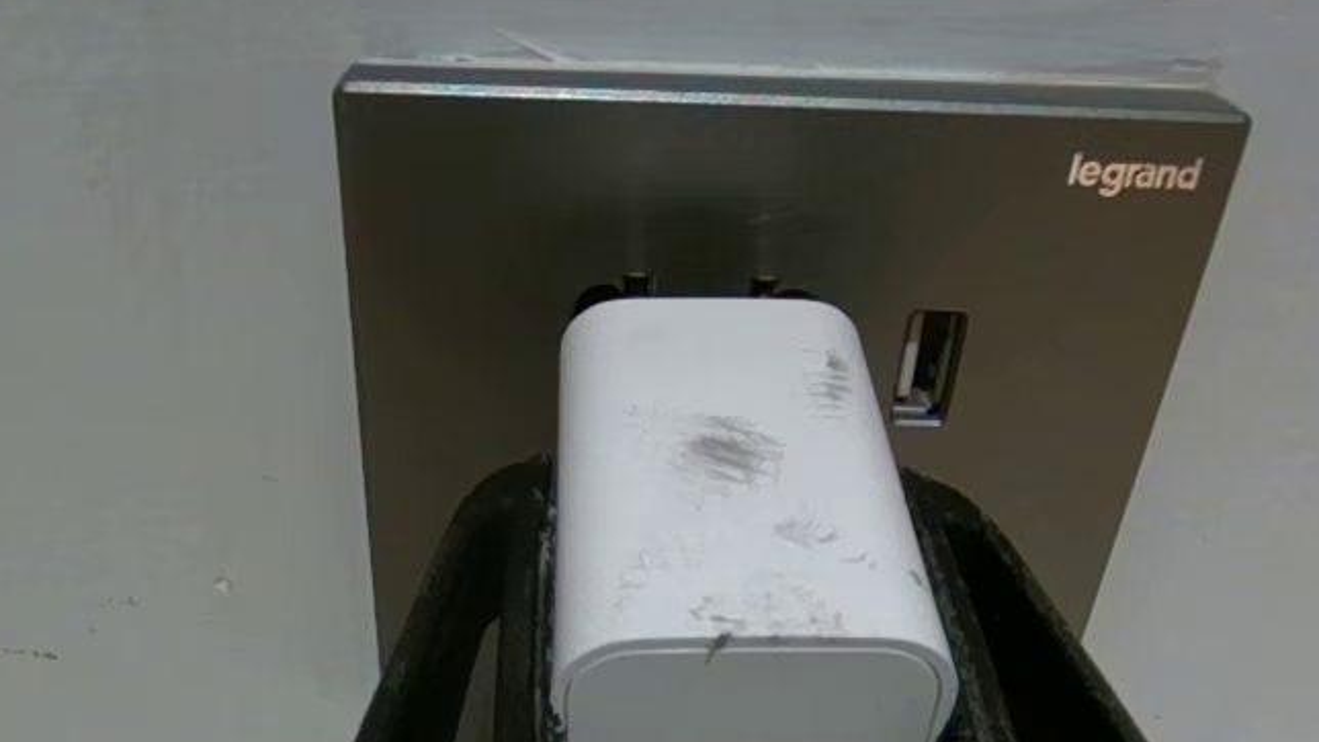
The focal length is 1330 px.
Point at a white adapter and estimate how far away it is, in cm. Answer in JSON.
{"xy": [746, 626], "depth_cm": 9.5}
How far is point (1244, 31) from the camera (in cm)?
12.4
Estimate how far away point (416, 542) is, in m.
0.15
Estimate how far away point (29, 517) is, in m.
0.15
